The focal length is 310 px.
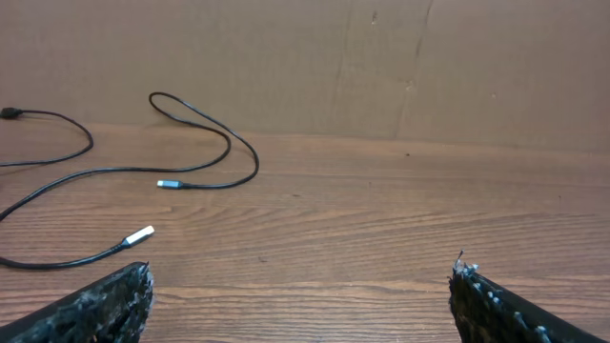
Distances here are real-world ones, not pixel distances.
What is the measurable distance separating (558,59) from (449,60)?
23.8 centimetres

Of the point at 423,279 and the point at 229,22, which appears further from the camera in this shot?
the point at 229,22

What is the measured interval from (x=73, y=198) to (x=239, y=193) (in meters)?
0.199

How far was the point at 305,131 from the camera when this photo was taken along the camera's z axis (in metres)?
0.635

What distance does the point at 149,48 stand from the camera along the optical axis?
52.5 cm

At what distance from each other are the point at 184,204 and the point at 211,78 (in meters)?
0.273

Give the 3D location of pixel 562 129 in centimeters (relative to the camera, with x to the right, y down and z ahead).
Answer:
(59.7, -10.0, 71.2)

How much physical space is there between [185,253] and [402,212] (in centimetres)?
28.3

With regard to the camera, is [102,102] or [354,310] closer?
[354,310]

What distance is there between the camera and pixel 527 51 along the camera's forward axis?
610mm

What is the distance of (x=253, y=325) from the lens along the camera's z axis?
0.857ft

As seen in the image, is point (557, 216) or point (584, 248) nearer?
point (584, 248)

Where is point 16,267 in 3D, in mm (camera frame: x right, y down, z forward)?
(-266, 88, 282)

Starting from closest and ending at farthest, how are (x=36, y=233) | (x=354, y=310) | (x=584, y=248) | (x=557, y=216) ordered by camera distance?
(x=354, y=310)
(x=36, y=233)
(x=584, y=248)
(x=557, y=216)

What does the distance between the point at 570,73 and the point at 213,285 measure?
0.799m

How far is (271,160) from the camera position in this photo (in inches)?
20.34

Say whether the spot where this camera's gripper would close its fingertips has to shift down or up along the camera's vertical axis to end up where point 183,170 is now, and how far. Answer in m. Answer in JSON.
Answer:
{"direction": "up", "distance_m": 0.037}

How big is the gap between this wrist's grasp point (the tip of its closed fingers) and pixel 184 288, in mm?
232

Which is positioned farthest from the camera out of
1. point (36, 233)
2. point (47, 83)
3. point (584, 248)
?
point (47, 83)

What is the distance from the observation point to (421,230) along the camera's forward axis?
401 millimetres

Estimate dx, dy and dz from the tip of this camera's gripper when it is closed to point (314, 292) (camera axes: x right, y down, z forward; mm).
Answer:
(9, 82, 203)

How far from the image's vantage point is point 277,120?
0.616 m

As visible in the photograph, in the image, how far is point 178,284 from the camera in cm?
28.7

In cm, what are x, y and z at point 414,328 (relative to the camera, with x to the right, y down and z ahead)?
(9.7, 14.0, 27.6)

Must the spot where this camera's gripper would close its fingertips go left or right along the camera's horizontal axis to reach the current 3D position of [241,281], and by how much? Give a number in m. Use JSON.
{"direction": "left", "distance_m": 0.061}

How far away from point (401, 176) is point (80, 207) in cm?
45.6

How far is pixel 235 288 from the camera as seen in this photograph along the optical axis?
291 mm
